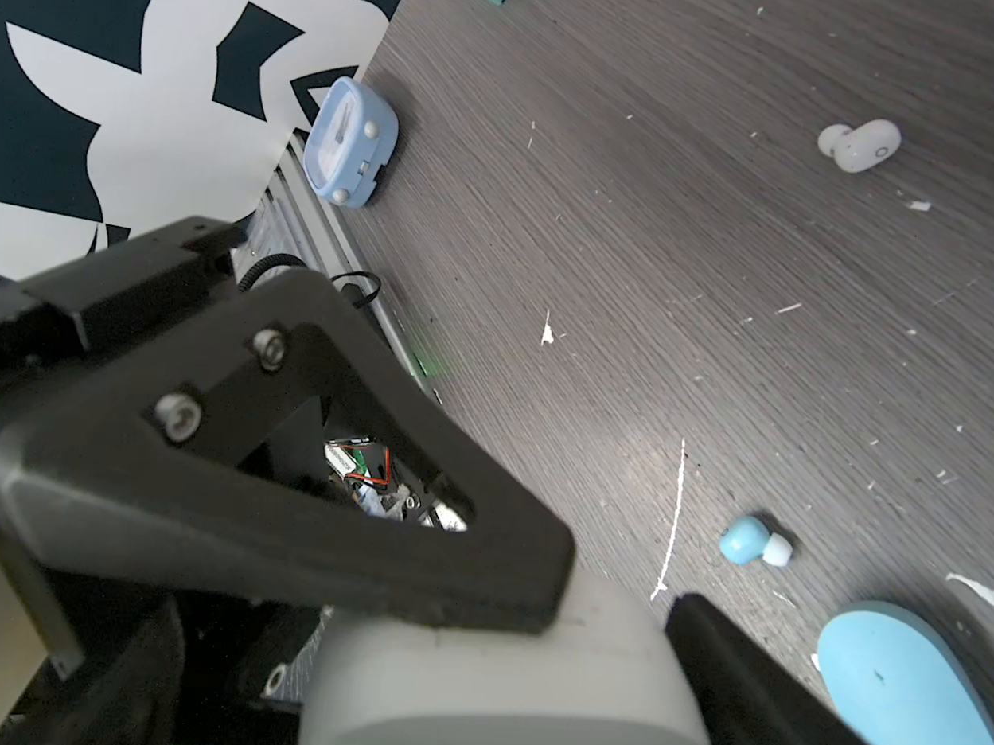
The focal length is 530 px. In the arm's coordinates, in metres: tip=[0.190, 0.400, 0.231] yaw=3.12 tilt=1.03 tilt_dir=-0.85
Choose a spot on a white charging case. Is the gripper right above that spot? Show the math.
White charging case: pixel (493, 692)
Going straight down, the gripper lands at: (782, 511)
Gap right in the picture ≈ 0.029 m (as if seen from straight overhead; perspective puts the point's pixel left of the landing spot)
Gap up in the picture ≈ 0.001 m
Picture right, in the arm's axes = (cos(yaw), sin(yaw)) = (cos(3.12), sin(3.12)) = (-1.000, 0.022)
Picture up, in the arm's axes = (-sin(yaw), cos(yaw)) = (-0.022, -1.000)
Move = gap right · picture right + gap up · picture up = 0.029 · (-1.000, 0.022) + 0.001 · (-0.022, -1.000) = (-0.029, 0.000) m
New position = tip + move = (0.190, 0.400) + (-0.029, 0.000) = (0.161, 0.400) m
Distance to move = √((-0.029)² + 0.000²) = 0.029 m
Lined up (within 0.02 m)? 0.029 ≥ 0.02, so no
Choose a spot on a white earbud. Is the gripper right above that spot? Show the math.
White earbud: pixel (860, 143)
Going straight down, the gripper lands at: (782, 511)
Gap right in the picture ≈ 0.050 m
Gap up in the picture ≈ 0.138 m
Picture right, in the arm's axes = (cos(yaw), sin(yaw)) = (cos(3.12), sin(3.12)) = (-1.000, 0.022)
Picture up, in the arm's axes = (-sin(yaw), cos(yaw)) = (-0.022, -1.000)
Move = gap right · picture right + gap up · picture up = 0.050 · (-1.000, 0.022) + 0.138 · (-0.022, -1.000) = (-0.053, -0.137) m
New position = tip + move = (0.190, 0.400) + (-0.053, -0.137) = (0.137, 0.263) m
Distance to move = √((-0.053)² + (-0.137)²) = 0.147 m
Lined up (within 0.02 m)? 0.147 ≥ 0.02, so no
